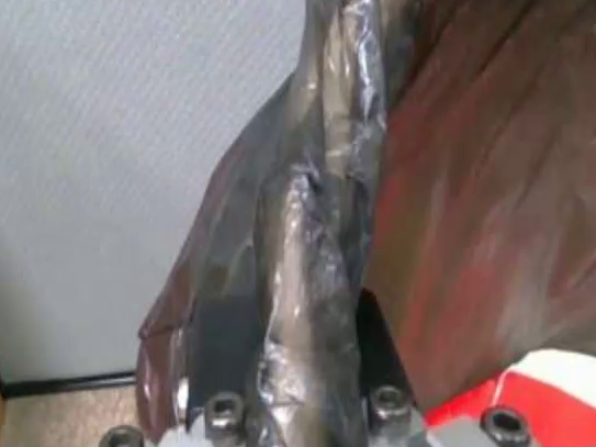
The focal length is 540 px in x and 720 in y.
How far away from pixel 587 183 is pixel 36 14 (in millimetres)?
314

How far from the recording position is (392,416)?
0.103 m

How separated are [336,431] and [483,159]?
11.8 cm

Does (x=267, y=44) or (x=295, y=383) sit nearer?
(x=295, y=383)

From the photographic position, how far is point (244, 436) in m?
0.098

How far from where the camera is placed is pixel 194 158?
419mm

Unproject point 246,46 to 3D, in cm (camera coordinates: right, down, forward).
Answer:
(-3.6, -9.0, 37.8)

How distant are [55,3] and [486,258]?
0.283 m

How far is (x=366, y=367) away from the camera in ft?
0.378

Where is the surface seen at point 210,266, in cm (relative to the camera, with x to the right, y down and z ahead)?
(-2.3, 0.9, 14.2)

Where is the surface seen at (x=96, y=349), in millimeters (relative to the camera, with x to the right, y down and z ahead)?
(-200, 94, 517)

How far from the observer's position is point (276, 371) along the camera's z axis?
0.099m

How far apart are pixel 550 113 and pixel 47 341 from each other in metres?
0.464

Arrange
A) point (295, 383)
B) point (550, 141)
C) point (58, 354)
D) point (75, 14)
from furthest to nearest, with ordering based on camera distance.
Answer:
1. point (58, 354)
2. point (75, 14)
3. point (550, 141)
4. point (295, 383)

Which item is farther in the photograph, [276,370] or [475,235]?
[475,235]

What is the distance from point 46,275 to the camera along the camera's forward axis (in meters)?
0.455

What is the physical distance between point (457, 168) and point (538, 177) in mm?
29

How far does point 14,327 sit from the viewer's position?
0.484 meters

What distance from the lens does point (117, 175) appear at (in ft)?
1.361

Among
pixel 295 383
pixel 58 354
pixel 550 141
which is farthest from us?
pixel 58 354

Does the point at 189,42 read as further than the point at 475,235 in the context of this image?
Yes

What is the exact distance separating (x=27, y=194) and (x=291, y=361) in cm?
37.6

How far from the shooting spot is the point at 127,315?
50.0 cm
